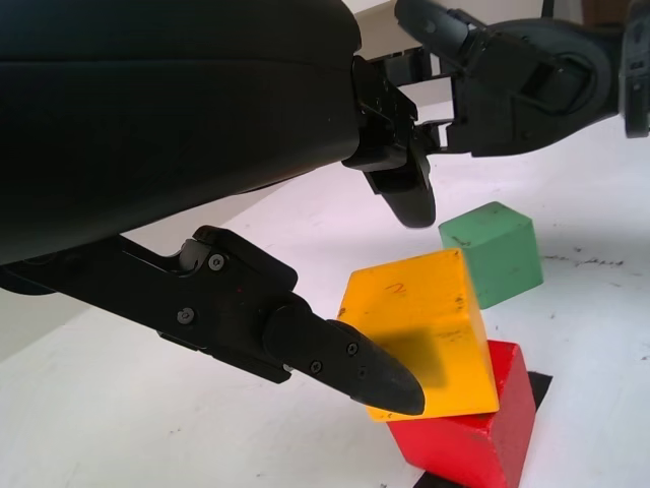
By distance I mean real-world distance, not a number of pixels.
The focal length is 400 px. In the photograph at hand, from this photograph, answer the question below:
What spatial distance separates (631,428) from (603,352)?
1.66 inches

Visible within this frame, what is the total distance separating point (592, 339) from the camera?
207mm

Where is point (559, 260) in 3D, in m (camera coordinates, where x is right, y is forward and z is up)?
(0.159, 0.268, -0.014)

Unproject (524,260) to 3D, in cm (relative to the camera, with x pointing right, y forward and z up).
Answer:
(12.5, 24.7, -1.3)

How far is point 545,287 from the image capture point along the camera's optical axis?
25.1 cm

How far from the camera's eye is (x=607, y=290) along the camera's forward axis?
0.757ft

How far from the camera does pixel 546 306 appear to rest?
0.779 feet

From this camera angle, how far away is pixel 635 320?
0.206m

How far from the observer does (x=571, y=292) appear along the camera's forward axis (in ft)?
0.787

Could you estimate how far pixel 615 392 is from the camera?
178 mm

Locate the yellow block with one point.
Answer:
(423, 333)

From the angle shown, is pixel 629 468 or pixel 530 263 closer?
pixel 629 468

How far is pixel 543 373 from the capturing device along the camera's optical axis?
0.199 metres

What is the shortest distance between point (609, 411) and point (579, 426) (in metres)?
0.015

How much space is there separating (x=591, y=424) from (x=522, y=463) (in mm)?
37
